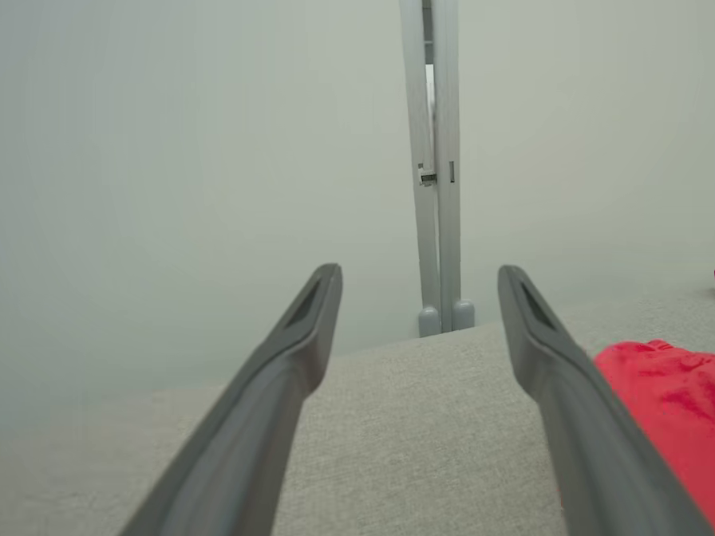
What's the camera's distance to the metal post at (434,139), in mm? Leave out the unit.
611
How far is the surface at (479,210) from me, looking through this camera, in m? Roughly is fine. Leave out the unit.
0.66
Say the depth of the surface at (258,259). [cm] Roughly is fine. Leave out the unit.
65
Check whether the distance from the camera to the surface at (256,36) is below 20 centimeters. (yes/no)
No.
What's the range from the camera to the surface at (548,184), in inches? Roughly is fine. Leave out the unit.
26
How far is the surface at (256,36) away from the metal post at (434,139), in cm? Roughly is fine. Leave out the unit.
29
